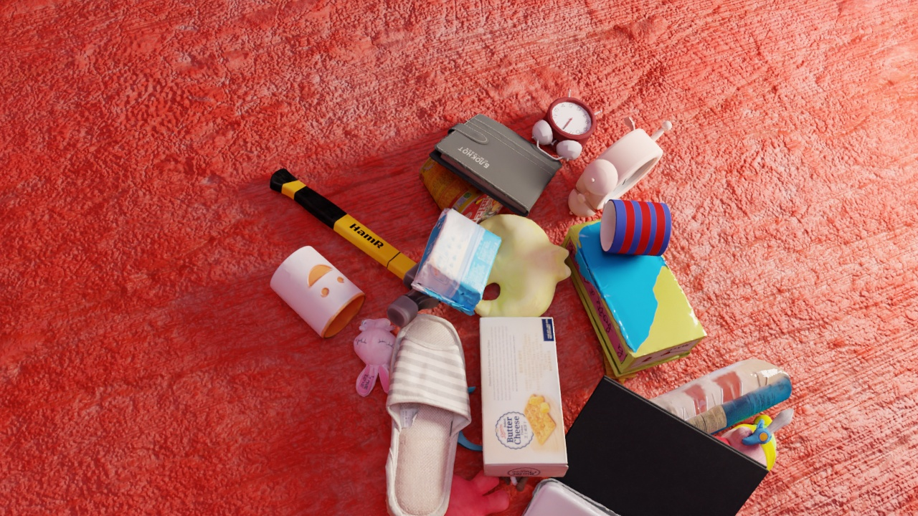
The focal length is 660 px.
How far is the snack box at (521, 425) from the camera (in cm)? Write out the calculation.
Opposite edges: (521, 317), (525, 477)
Real size parallel to the image plane ≈ 21.2 cm
Apparent size = √((525 − 521)² + (477 − 317)²) = 160 px
Distance = focal length × real size / apparent size = 660 × 21.2 / 160 = 87.5 cm
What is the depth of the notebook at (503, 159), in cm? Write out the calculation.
Opposite edges: (449, 129), (542, 190)
Real size parallel to the image plane ≈ 16.6 cm
Apparent size = √((542 − 449)² + (190 − 129)²) = 111 px
Distance = focal length × real size / apparent size = 660 × 16.6 / 111 = 98.7 cm
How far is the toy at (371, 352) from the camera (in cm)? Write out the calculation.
Opposite edges: (365, 319), (368, 394)
Real size parallel to the image plane ≈ 10.3 cm
Apparent size = √((368 − 365)² + (394 − 319)²) = 75 px
Distance = focal length × real size / apparent size = 660 × 10.3 / 75 = 90.6 cm
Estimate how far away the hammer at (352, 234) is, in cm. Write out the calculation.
Opposite edges: (280, 168), (414, 318)
Real size parallel to the image plane ≈ 29.1 cm
Apparent size = √((414 − 280)² + (318 − 168)²) = 201 px
Distance = focal length × real size / apparent size = 660 × 29.1 / 201 = 95.6 cm
